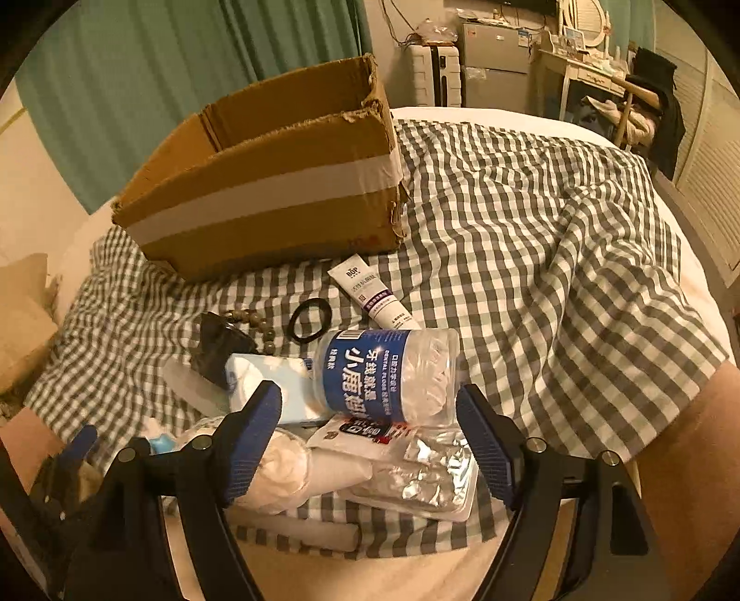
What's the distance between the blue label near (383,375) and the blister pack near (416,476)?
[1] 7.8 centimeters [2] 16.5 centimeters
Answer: 1
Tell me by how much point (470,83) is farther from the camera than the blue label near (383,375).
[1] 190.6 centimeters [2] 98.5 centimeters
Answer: 2
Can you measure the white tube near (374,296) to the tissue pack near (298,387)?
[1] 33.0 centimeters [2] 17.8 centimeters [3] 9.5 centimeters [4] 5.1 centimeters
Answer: 3
